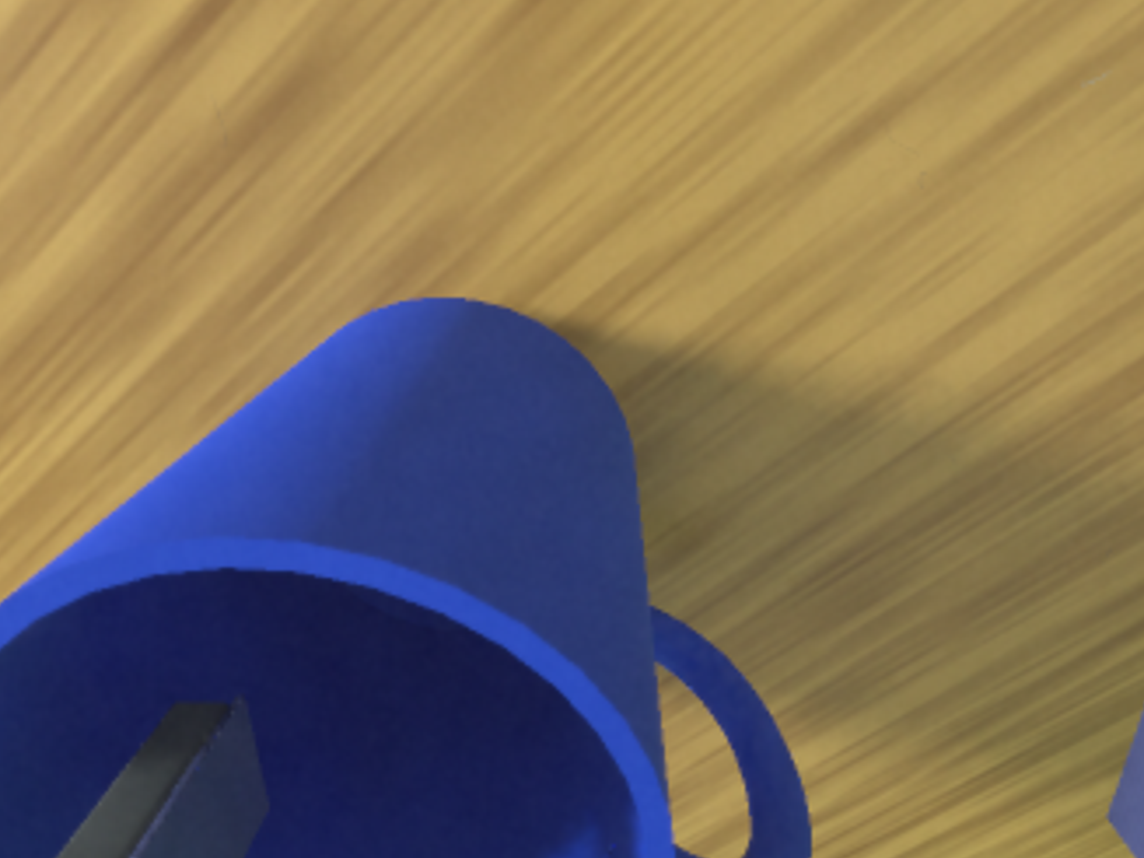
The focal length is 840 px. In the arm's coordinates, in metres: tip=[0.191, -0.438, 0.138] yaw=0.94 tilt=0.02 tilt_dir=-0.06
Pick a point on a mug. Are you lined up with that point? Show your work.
Mug: pixel (376, 712)
Where the gripper would land: (648, 480)
Offset right in the image ≈ -0.056 m
Offset up in the image ≈ -0.035 m
Image right, in the arm's axes = (cos(yaw), sin(yaw)) = (cos(0.94), sin(0.94)) = (0.590, 0.808)
Image up, in the arm's axes = (-sin(yaw), cos(yaw)) = (-0.808, 0.590)
Move = offset right * image right + offset up * image up = -0.056 * (0.590, 0.808) + (-0.035) * (-0.808, 0.590) = (-0.005, -0.066) m
Target = tip + move = (0.191, -0.438) + (-0.005, -0.066) = (0.186, -0.504) m
Distance to move = sqrt((-0.005)^2 + (-0.066)^2) = 0.066 m
Lined up (within 0.02 m)? 0.066 >= 0.02, so no
